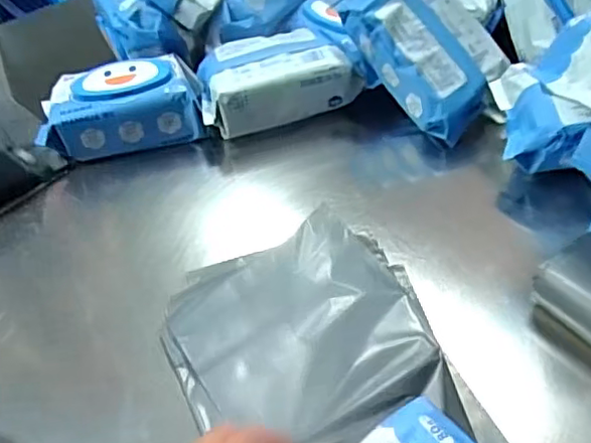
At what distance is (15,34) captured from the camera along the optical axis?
102.7 cm

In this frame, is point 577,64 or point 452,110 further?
point 452,110

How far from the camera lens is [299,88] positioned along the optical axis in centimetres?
68.6

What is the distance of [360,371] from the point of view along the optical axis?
1.416 ft

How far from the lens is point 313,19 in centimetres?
75.9

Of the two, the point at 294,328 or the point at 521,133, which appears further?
the point at 521,133

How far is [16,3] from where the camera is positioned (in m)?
2.388

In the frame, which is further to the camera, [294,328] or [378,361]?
[294,328]

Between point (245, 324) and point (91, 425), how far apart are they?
0.469ft

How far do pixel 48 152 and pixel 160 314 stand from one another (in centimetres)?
27.5

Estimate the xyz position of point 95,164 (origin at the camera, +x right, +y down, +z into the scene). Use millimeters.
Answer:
(-236, -67, 725)

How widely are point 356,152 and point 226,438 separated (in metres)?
0.476

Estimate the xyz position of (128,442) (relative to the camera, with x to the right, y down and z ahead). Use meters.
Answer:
(-0.127, 0.167, 0.467)

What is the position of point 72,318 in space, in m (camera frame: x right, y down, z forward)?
(-0.202, 0.088, 0.561)

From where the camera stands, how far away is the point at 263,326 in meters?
0.515

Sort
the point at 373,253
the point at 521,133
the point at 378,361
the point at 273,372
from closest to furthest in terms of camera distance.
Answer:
the point at 378,361 < the point at 273,372 < the point at 373,253 < the point at 521,133

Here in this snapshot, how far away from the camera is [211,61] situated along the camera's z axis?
712 mm

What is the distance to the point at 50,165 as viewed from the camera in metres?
0.703

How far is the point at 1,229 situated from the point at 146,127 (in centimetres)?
19.0

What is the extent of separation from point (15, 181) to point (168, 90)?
19.3 centimetres

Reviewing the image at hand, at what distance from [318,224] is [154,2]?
1.247ft

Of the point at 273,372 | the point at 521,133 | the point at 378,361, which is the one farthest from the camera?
the point at 521,133

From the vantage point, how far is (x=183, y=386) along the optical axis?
49.1 centimetres
